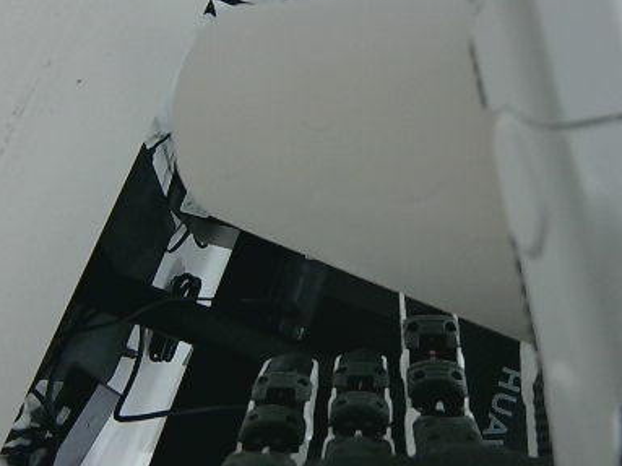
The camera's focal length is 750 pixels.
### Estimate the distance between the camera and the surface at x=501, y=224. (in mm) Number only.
117

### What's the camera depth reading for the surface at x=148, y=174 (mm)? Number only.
625

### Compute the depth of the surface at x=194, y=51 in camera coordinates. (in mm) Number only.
171

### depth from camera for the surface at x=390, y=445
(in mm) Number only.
188

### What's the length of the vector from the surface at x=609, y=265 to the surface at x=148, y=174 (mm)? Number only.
575

